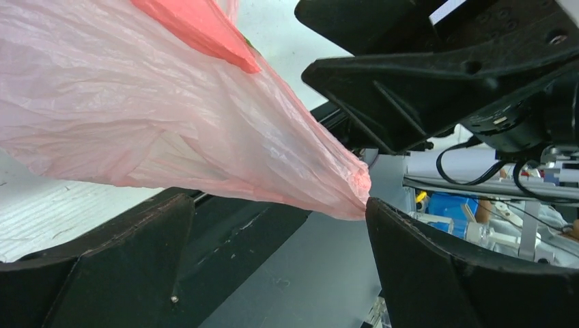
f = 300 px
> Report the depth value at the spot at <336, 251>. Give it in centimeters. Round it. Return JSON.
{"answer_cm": 59}
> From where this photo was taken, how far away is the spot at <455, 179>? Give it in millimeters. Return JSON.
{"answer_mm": 800}
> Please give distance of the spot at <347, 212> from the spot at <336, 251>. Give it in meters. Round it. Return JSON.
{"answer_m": 0.47}
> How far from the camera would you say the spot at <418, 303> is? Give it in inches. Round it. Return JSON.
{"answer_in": 3}
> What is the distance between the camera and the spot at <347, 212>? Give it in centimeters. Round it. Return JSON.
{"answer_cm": 15}
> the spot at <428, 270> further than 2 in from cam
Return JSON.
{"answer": true}
